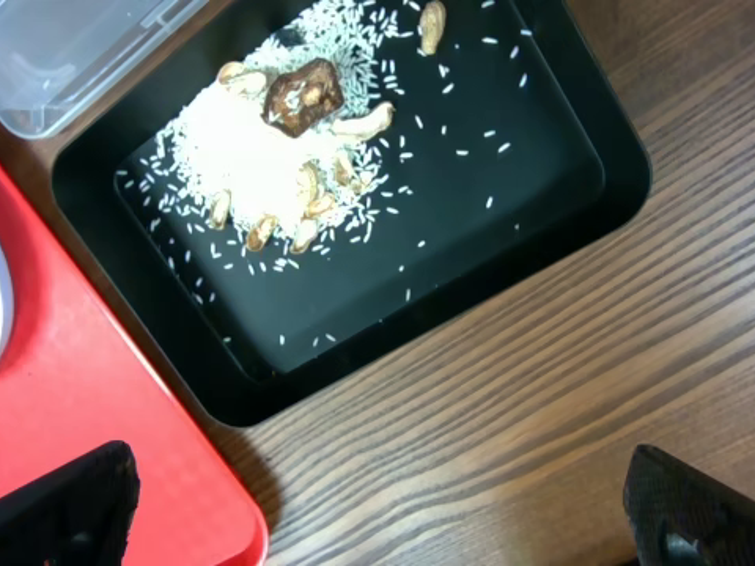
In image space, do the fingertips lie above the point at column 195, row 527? yes
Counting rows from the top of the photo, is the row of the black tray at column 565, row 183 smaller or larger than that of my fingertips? smaller
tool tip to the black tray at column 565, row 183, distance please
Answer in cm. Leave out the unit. 21.9
